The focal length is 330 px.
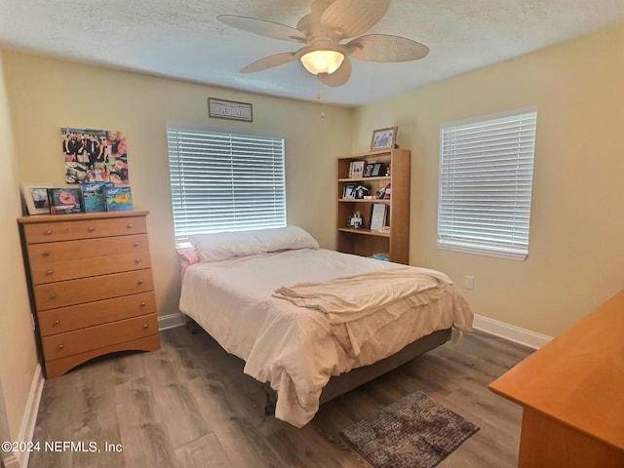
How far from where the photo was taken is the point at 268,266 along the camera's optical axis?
8.90 feet

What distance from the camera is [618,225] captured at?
2234mm

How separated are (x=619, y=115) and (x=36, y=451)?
155 inches

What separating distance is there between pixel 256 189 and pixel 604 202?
2958 millimetres

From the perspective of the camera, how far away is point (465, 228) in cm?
316

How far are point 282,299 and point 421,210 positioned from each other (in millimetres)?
2191

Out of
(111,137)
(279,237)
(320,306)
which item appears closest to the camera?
(320,306)

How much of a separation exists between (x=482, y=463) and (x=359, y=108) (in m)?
3.70

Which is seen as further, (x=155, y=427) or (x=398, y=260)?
(x=398, y=260)

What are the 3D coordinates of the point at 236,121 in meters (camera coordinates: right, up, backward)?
(-0.78, 1.16, -3.41)

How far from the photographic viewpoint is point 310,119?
3.90m

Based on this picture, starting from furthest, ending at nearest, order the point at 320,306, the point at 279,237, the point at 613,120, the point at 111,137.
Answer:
the point at 279,237 > the point at 111,137 > the point at 613,120 > the point at 320,306

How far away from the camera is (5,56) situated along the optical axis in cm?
236

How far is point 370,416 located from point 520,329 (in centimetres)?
170

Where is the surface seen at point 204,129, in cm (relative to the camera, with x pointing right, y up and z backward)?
(-105, 102, -324)

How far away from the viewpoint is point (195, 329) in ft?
10.1

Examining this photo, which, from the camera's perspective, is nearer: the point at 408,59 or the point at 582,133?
the point at 408,59

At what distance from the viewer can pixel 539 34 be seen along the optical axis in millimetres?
2236

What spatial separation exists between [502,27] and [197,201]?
9.23ft

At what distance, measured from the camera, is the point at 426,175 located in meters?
3.42

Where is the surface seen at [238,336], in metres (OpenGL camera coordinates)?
(-0.45, -0.63, -2.04)

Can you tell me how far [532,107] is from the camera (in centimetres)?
259

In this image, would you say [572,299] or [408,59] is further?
[572,299]
